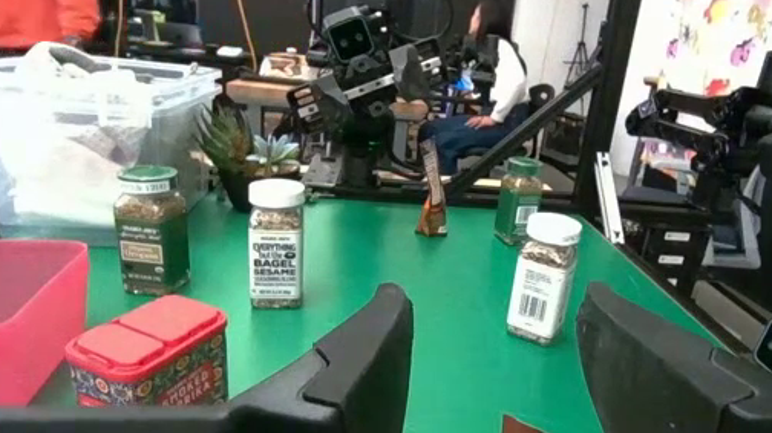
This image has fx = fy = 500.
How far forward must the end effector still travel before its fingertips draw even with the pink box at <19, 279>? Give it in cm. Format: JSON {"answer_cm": 24.4}
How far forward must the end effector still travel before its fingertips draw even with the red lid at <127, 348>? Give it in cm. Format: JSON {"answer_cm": 11.3}
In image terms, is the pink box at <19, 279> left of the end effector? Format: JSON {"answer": true}
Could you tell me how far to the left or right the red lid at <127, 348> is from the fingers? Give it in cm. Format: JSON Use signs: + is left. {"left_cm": 17.0}
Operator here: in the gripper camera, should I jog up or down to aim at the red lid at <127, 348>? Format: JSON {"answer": "down"}
